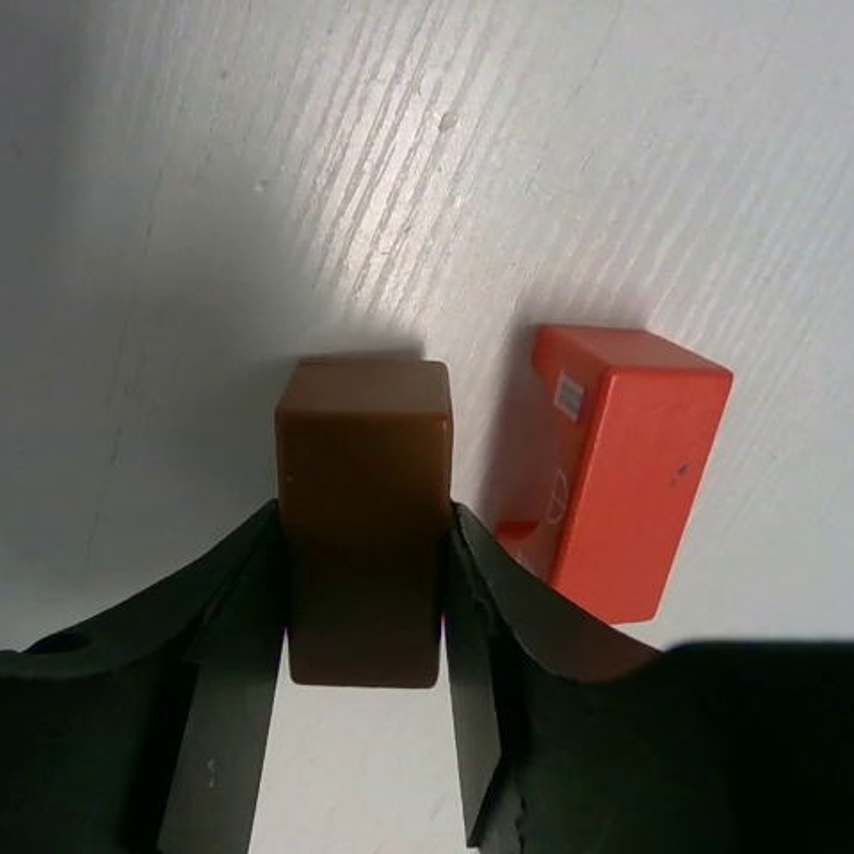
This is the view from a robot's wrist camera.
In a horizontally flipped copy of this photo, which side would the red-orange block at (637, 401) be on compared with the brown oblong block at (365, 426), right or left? left
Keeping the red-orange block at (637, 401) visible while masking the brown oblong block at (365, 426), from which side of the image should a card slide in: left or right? left
